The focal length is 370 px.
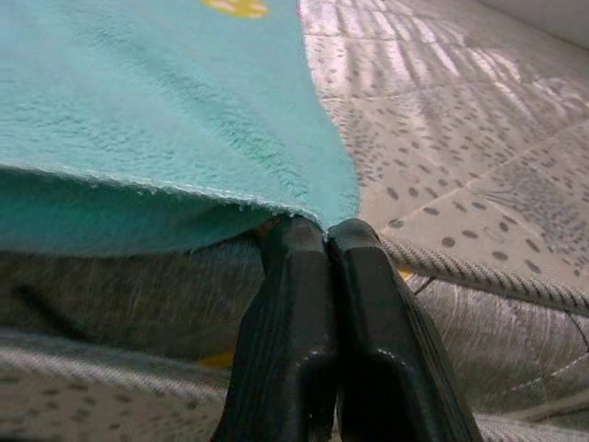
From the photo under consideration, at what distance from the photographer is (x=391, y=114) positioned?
0.262 m

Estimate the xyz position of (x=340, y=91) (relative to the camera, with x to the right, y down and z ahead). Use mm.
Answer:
(32, -87, 255)

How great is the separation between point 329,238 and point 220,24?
0.721 feet

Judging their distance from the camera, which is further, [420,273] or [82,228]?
[420,273]

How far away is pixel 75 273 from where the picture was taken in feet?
0.376

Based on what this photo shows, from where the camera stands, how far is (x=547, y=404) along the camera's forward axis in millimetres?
178

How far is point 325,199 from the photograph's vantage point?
13.8 cm

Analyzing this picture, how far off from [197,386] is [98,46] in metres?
0.139

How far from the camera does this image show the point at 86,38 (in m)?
0.153

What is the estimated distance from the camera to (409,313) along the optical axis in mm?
63

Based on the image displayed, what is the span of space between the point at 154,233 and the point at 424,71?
347 millimetres

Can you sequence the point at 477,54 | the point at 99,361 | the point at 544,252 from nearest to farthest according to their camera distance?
the point at 99,361, the point at 544,252, the point at 477,54

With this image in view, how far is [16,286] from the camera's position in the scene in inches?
4.43

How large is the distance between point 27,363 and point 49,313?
0.023 metres

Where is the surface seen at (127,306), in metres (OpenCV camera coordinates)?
(-0.053, 0.028, 0.122)

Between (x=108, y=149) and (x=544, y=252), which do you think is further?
(x=544, y=252)

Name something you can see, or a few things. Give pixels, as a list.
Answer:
- towel (165, 137)

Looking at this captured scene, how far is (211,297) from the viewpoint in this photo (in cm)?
12.1
